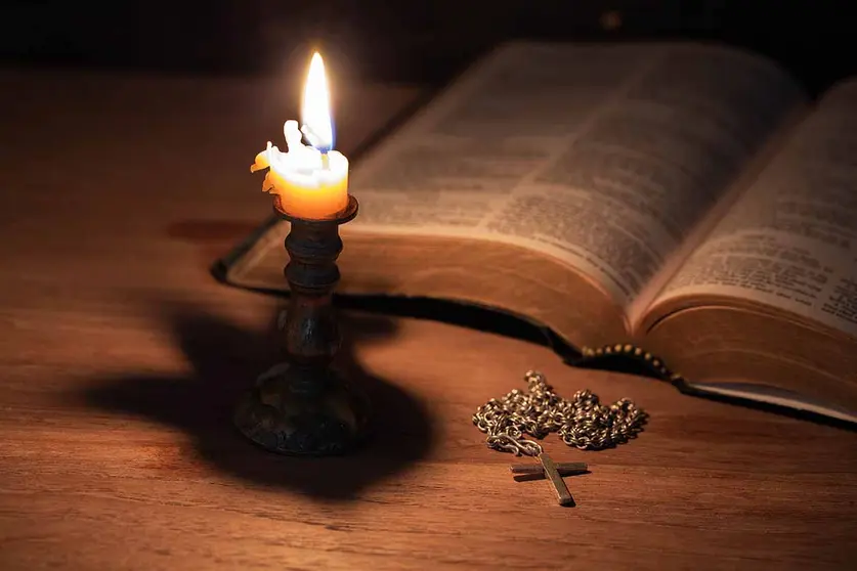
Prompt: Please report the distance between the lens and the lit candle.
Response: 47.5 centimetres

Prompt: What distance is there between the rosary seen at (559,420) and the lit candle seen at (311,162)?
Response: 11.9 centimetres

Prompt: From this vantage point, how far off is the rosary?
Response: 53.4 centimetres

Prompt: So how far away from us is the point at (741,377) in this picture?
Response: 54.8 centimetres

